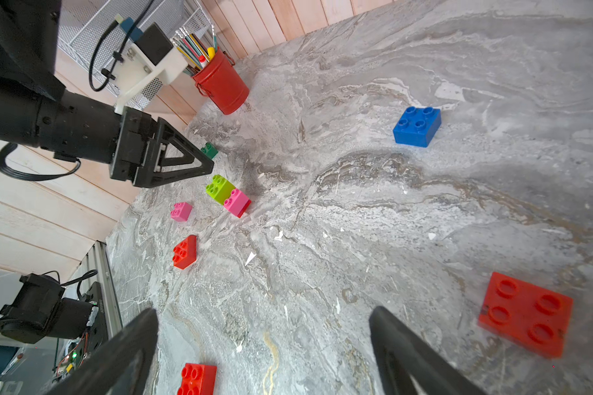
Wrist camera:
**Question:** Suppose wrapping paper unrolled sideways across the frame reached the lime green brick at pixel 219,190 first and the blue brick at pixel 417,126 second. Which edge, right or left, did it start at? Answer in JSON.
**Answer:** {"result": "left"}

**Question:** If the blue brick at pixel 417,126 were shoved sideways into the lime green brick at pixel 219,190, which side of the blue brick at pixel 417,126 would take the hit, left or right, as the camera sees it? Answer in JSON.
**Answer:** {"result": "left"}

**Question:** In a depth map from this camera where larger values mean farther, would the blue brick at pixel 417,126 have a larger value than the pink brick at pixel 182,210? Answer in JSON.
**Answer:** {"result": "no"}

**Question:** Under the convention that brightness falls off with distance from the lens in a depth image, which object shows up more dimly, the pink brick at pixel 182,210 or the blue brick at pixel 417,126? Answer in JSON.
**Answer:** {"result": "the pink brick"}

